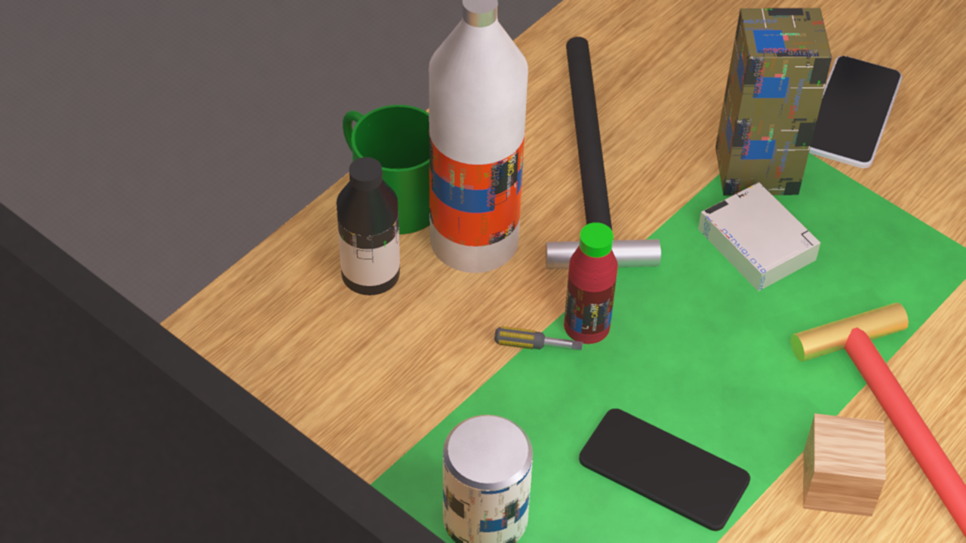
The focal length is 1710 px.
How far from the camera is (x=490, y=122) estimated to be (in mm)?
1507

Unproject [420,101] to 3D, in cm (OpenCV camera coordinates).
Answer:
(-9.9, -27.0, 271.3)

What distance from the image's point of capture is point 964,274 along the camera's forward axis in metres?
1.677

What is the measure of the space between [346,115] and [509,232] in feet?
0.678

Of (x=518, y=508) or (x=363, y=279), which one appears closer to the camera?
(x=518, y=508)

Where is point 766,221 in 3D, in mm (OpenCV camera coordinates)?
(278, -49, 1679)

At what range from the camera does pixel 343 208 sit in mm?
1570

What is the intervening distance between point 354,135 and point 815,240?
46.0 centimetres

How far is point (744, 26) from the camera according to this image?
161.4 centimetres

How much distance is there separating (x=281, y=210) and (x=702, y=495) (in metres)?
1.205

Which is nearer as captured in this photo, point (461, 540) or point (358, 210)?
point (461, 540)

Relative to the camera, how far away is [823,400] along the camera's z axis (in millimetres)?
1578

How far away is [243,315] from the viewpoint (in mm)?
1628

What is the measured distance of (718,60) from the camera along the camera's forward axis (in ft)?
6.112

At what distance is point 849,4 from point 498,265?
1.829 ft

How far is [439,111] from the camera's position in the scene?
151.7cm

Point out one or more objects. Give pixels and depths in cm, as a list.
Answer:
- cube [844, 464]: 146.2 cm
- screwdriver [531, 339]: 159.6 cm

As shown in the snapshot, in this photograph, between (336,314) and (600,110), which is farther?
(600,110)
